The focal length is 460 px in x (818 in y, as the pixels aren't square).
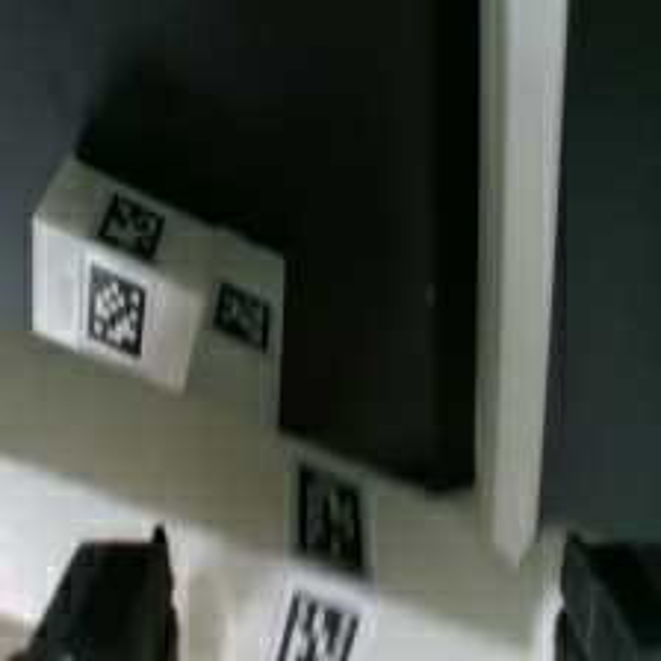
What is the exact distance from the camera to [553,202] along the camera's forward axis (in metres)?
0.176

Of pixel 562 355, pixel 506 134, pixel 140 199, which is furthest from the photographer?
pixel 562 355

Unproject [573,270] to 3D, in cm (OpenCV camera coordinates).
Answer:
(11.4, -1.5, 22.3)

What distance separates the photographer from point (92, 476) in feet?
0.382

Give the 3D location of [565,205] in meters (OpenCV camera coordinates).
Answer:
(0.105, -0.031, 0.213)

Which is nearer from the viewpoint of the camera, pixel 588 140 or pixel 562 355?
pixel 588 140

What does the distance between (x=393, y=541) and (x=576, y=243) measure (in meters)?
0.134

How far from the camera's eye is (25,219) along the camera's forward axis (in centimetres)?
19.7

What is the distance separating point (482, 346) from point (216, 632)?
0.142 metres

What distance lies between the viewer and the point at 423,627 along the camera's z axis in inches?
5.32

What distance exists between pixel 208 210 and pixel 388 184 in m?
0.079

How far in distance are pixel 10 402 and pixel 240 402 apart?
62 mm

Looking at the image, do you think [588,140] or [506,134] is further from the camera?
[588,140]

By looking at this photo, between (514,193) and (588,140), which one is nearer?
(514,193)

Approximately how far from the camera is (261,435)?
5.75 inches

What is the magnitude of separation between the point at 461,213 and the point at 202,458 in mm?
132

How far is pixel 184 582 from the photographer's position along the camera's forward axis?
0.123m

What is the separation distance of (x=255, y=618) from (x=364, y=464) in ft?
0.399

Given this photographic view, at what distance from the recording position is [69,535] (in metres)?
0.116

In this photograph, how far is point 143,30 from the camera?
180mm

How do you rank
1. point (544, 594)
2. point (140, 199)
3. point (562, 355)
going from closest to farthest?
point (544, 594) → point (140, 199) → point (562, 355)

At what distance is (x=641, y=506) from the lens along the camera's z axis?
10.57 inches

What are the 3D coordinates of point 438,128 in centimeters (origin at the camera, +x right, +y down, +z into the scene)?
(4.4, -4.7, 19.8)
